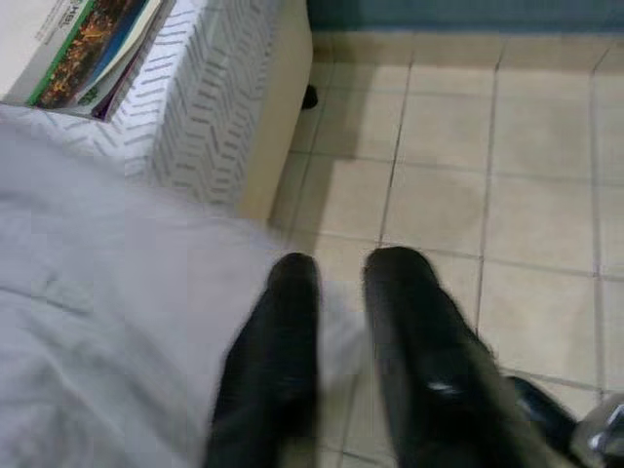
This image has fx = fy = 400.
lens-to-pixel (583, 35) distance: 79.2 centimetres
lens-to-pixel (554, 283) distance: 69.4 centimetres
lens-to-pixel (566, 167) distance: 77.5 centimetres
lens-to-pixel (22, 71) distance: 45.6 centimetres
lens-to-pixel (556, 203) distance: 75.1 centimetres
lens-to-pixel (196, 97) distance: 46.2 centimetres
distance pixel (554, 283) to pixel (381, 89): 54.2 centimetres
